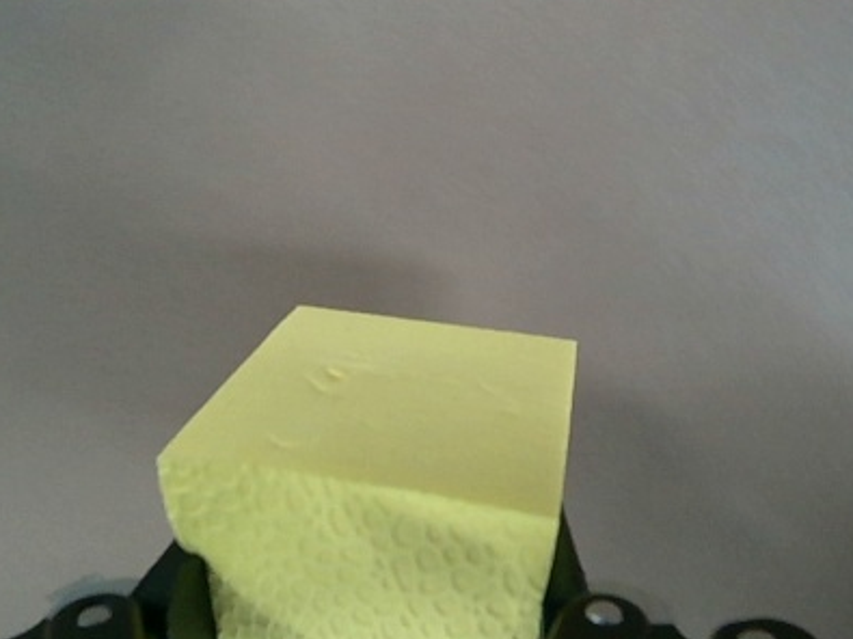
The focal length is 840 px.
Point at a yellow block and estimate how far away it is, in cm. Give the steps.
Position in the image: (366, 491)
Endpoints: (171, 524), (550, 562)
Apparent size = √((550 − 171)² + (562 − 524)²) = 381 px
Real size ≈ 5.7 cm
Distance = focal length × real size ÷ apparent size = 840 × 5.7 ÷ 381 = 12.6 cm
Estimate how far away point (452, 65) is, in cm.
22.4
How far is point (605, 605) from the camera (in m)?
0.116
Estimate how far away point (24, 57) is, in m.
0.229
